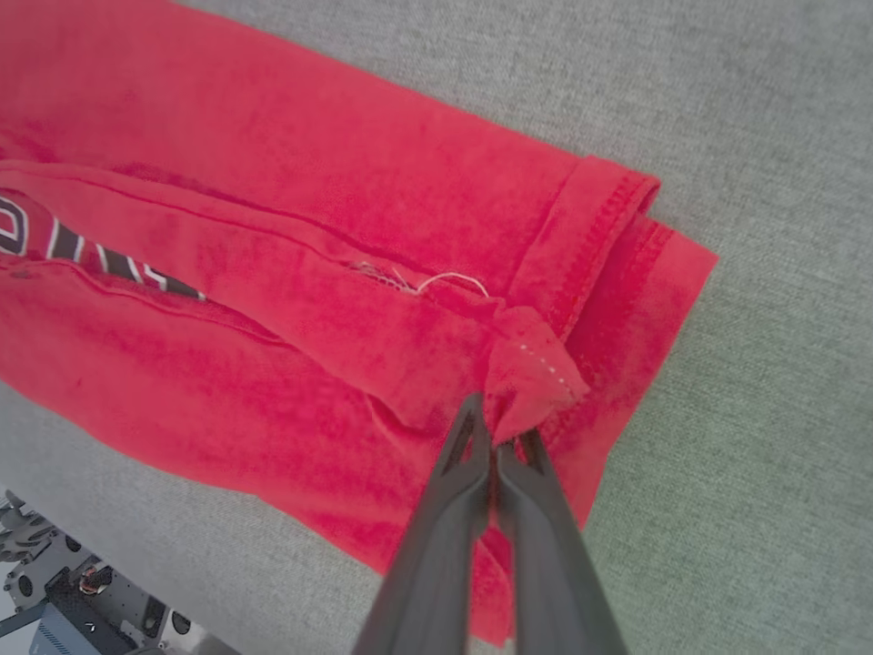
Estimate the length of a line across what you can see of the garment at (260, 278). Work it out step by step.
Actual size ≈ 14.1 cm
Endpoints: (187, 476), (340, 63)
Apparent size = √((340 - 187)² + (476 - 63)²) = 440 px
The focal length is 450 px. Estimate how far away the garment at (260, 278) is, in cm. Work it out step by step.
Depth = focal length · actual size / apparent size = 450 · 14.1 / 440 = 14.4 cm
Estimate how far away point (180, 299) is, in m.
0.14
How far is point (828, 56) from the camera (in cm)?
11.0
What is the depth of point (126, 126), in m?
0.14
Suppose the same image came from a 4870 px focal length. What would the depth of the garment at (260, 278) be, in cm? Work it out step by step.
Depth = focal length · actual size / apparent size = 4870 · 14.1 / 440 = 156.1 cm
